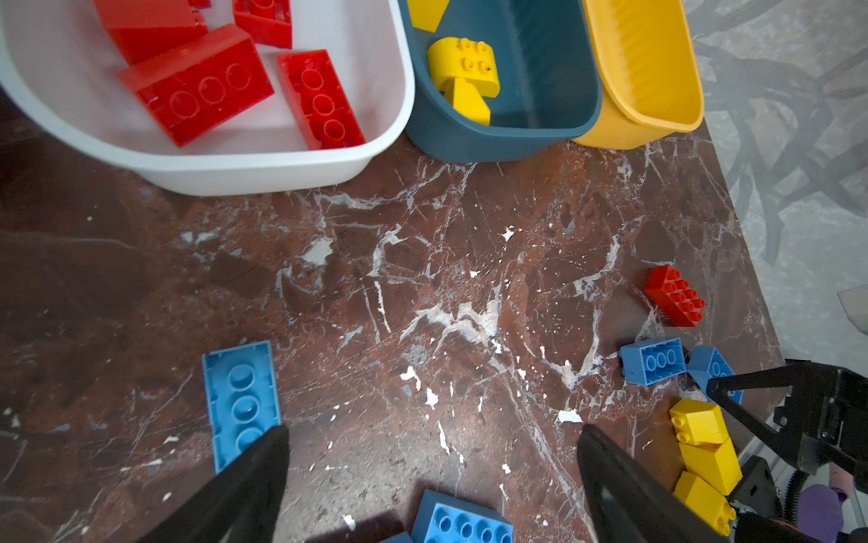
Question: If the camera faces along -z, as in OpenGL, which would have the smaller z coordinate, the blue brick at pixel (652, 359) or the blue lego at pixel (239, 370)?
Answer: the blue brick

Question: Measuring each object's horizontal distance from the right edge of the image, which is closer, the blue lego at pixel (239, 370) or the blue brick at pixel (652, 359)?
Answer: the blue brick

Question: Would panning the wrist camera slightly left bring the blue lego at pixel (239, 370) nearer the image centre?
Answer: yes

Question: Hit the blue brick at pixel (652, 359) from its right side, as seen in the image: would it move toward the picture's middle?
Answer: yes

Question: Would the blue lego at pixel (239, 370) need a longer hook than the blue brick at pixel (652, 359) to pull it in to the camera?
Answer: no

